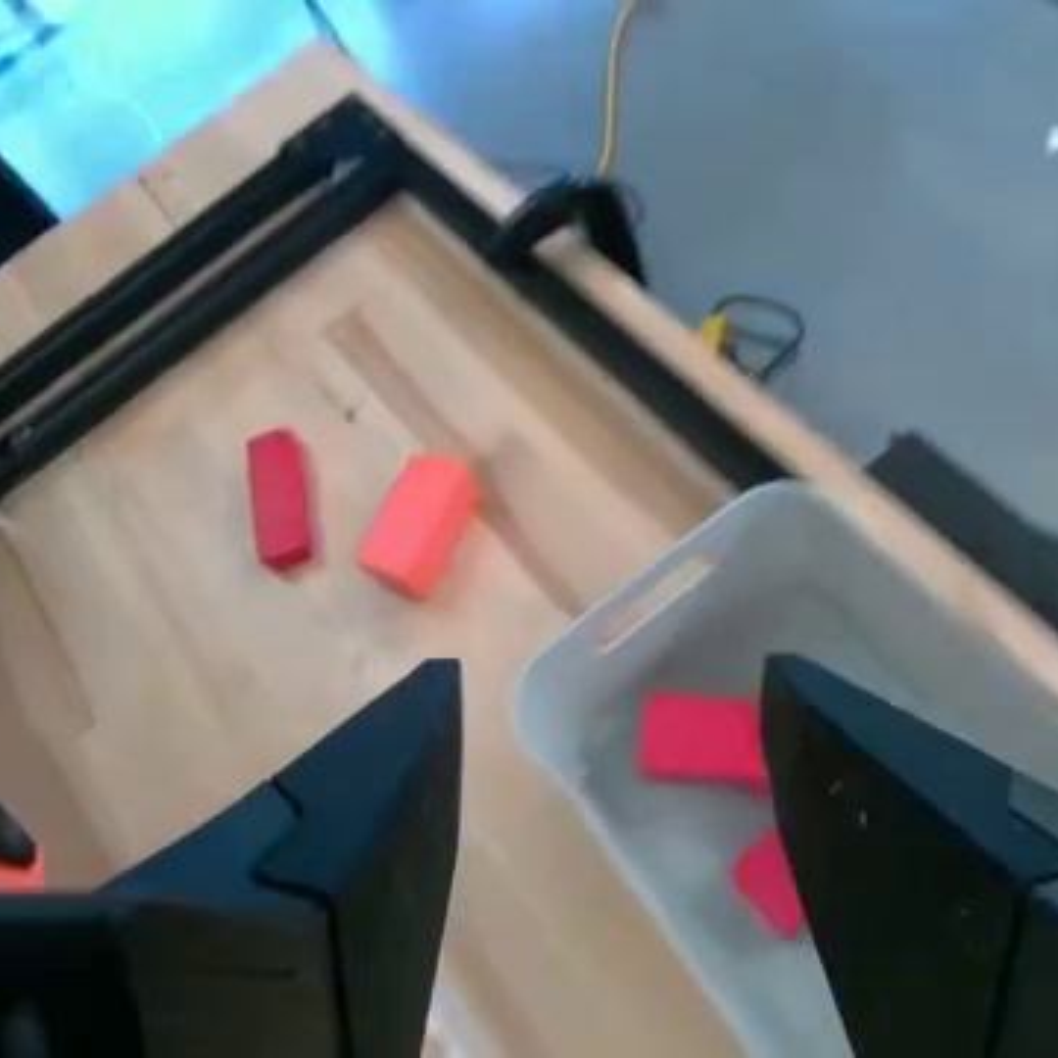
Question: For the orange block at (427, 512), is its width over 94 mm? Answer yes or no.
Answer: No.

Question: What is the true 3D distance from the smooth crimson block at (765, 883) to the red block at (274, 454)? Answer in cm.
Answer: Approximately 31.4 cm.

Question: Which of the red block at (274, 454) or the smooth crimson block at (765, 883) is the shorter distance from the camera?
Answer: The smooth crimson block.

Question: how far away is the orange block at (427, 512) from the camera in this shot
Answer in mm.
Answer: Approximately 442 mm.

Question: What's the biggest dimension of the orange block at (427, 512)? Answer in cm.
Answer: Approximately 6.9 cm.

